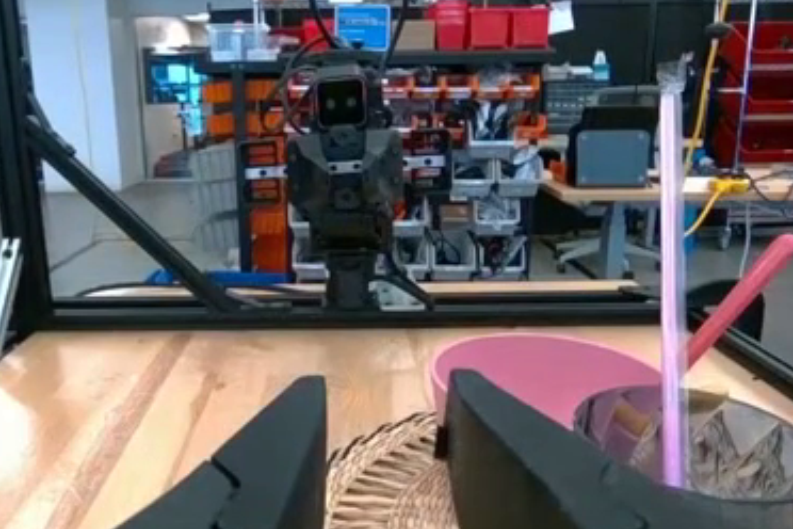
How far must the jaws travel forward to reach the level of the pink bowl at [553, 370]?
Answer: Around 343mm.
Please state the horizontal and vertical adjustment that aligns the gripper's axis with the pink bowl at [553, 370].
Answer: Right 160mm and down 176mm.
